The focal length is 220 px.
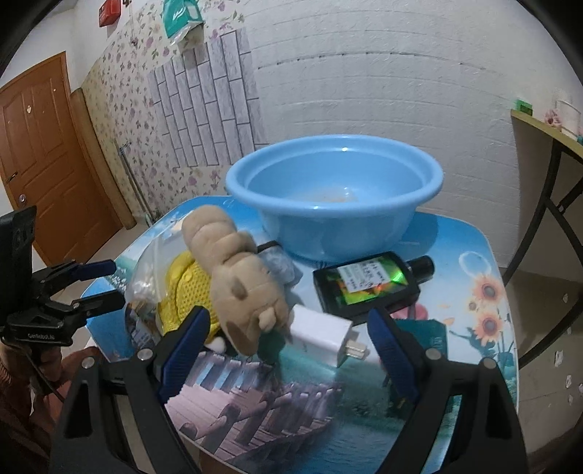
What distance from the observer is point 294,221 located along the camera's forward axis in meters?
0.193

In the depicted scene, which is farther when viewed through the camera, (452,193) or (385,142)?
(452,193)

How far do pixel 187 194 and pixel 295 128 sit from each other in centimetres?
79.7

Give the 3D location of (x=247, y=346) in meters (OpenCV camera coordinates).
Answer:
(-0.028, 0.068, 0.139)

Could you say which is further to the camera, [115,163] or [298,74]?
[115,163]

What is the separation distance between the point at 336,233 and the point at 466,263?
0.175 m

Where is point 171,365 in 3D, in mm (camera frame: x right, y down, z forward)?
(-44, 45, 67)

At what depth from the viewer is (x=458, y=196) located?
2.022 feet

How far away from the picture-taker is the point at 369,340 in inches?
6.53

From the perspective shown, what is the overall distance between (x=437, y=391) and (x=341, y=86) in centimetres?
76.4

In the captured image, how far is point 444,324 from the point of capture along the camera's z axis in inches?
5.91

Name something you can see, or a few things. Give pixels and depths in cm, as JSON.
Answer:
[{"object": "plush ginger toy", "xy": [237, 276], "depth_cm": 13.8}, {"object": "boxy white charger", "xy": [320, 334], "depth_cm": 14.0}, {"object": "glossy black bottle", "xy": [368, 286], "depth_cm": 18.3}, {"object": "smooth round blue basin", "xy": [333, 204], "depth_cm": 15.4}]

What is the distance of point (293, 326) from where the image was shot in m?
0.148

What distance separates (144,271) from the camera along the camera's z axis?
7.01 inches

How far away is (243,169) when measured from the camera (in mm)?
272

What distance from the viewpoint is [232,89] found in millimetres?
694

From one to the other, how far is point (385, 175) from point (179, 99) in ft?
3.277

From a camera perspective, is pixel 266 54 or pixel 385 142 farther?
pixel 266 54
